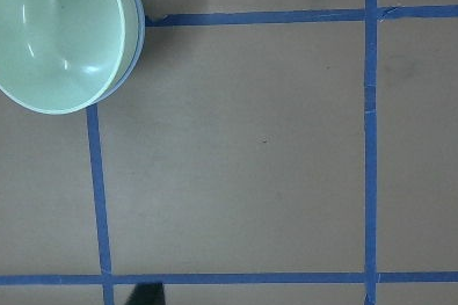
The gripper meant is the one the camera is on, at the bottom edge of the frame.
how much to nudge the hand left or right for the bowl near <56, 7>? 20.9 cm left.
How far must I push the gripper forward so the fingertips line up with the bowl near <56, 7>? 31.1 cm.
